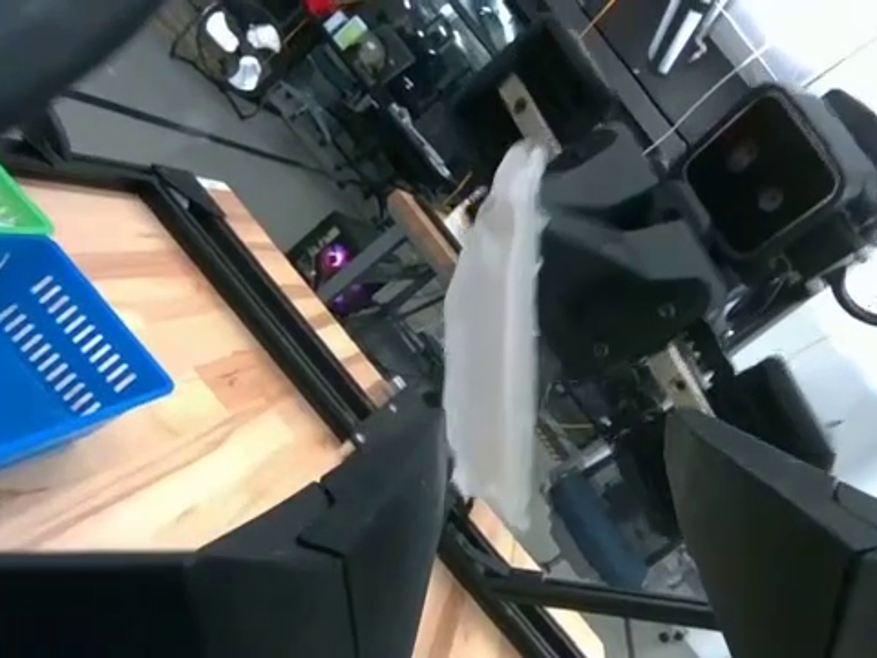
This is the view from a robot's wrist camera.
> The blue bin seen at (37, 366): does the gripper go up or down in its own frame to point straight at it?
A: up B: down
B
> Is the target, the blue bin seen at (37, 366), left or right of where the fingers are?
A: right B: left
B
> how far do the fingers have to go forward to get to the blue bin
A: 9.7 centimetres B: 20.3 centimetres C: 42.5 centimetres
B
